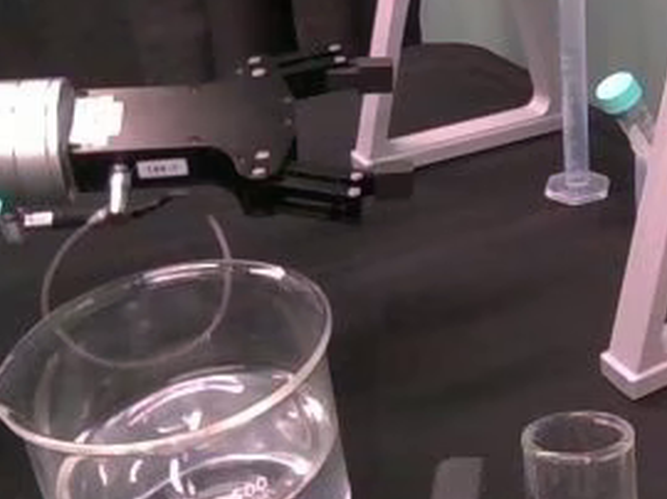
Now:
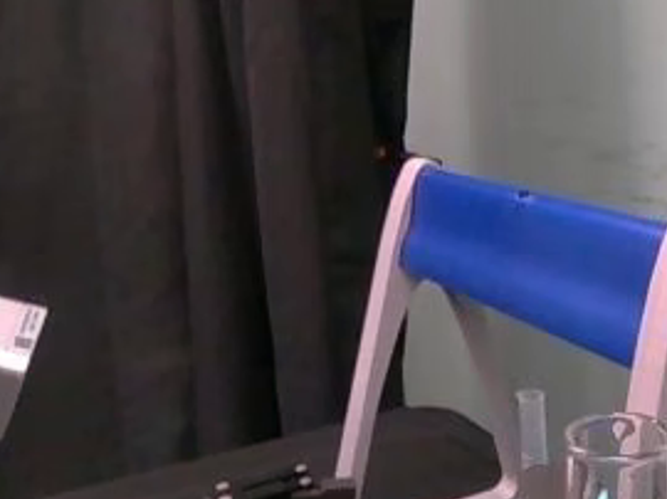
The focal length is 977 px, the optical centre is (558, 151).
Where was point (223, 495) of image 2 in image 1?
[256, 68]
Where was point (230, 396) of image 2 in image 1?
[248, 42]
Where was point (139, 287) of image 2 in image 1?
out of view
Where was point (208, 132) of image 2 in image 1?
out of view
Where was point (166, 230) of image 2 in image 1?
out of view
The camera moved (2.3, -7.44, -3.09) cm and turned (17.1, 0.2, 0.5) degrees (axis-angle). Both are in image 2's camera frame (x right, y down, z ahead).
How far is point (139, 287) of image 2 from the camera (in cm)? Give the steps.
Same point in image 1: out of view, so can't triangulate
Depth ≈ 120.9 cm
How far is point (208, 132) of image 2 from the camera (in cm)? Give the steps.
Same point in image 1: out of view, so can't triangulate
Depth ≈ 109.7 cm
